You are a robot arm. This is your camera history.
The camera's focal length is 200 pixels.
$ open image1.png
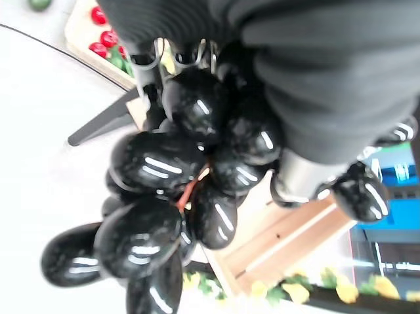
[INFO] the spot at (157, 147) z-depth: 7.2 cm.
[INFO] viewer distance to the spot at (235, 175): 8.1 cm.
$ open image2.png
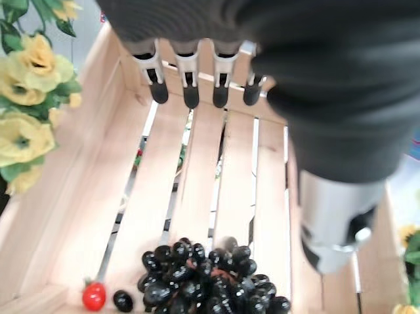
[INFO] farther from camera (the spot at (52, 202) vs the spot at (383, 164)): The spot at (52, 202).
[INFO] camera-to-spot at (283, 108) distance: 7.3 cm.
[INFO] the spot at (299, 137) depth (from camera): 7.9 cm.
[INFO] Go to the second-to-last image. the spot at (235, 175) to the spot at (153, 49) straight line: 8.6 cm.
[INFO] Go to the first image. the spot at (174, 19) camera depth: 6.9 cm.
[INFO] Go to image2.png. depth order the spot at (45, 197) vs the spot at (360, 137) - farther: The spot at (45, 197).
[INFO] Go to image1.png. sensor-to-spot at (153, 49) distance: 11.3 cm.
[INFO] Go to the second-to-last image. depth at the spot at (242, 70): 8.0 cm.
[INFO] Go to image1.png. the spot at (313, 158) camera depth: 6.7 cm.
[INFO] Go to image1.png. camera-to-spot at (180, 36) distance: 7.5 cm.
